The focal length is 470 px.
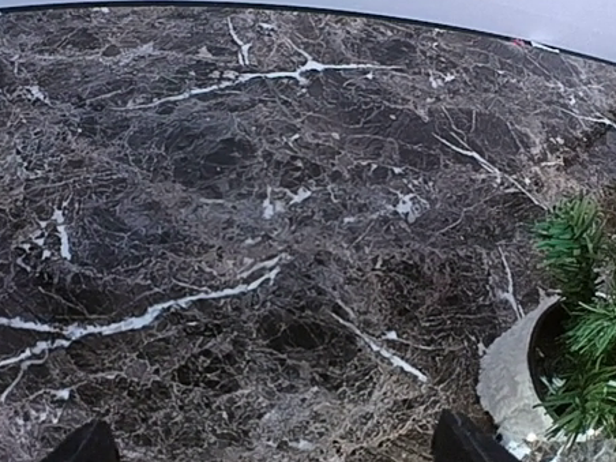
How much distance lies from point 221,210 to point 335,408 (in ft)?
0.518

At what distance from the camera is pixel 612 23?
24.45 inches

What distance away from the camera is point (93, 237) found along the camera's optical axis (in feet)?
0.957

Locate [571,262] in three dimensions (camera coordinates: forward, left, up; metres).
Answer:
(0.214, -0.135, -0.018)

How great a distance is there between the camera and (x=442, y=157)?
0.420 meters

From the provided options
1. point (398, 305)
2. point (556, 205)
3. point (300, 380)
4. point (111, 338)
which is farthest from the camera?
point (556, 205)

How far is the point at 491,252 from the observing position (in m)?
0.385

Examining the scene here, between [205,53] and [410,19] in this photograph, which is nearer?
[205,53]

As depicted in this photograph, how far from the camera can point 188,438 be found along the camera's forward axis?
25.5cm

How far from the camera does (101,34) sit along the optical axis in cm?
37.4

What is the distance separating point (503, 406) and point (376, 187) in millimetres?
198

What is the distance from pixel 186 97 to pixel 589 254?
1.036 feet

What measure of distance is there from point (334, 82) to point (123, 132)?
20.1cm

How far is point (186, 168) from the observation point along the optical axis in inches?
13.26

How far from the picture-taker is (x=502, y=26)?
58.9cm

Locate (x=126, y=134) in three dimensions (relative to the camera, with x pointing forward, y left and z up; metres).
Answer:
(0.336, 0.140, 0.074)

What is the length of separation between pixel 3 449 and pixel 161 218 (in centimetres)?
18.8

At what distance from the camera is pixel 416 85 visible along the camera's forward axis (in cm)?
45.8

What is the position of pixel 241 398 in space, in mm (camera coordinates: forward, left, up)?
(275, 39, -104)

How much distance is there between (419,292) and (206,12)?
33.0cm

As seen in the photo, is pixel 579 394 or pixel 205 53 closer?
pixel 579 394

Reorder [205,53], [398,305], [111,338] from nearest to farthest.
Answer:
[111,338] → [398,305] → [205,53]
